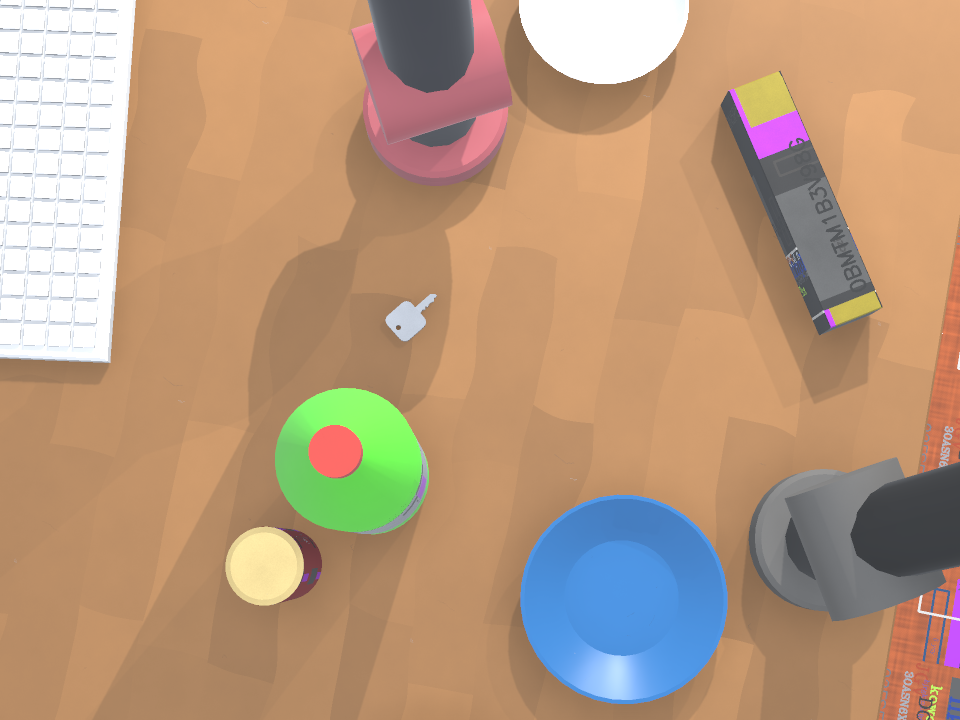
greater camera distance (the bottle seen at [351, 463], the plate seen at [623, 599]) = plate
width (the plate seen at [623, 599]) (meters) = 0.152
